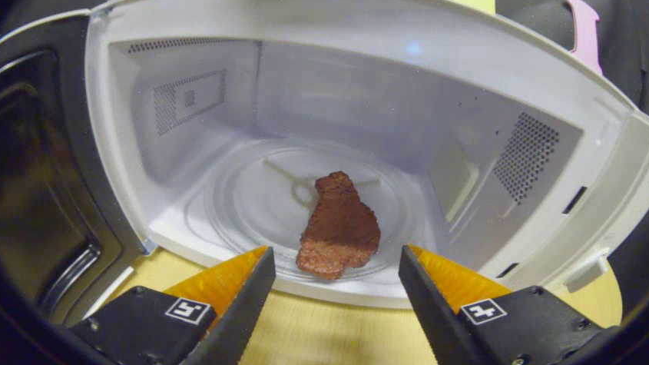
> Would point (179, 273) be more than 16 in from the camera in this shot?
Nope
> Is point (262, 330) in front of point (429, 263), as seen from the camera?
Nope
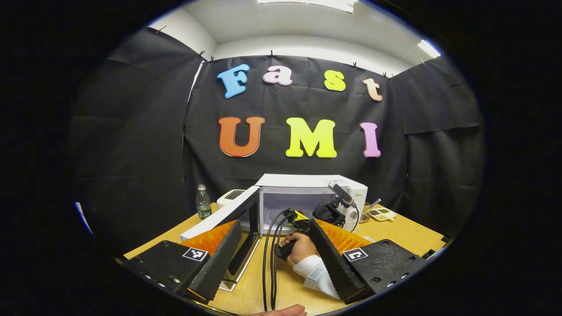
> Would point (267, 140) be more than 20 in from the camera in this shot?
Yep
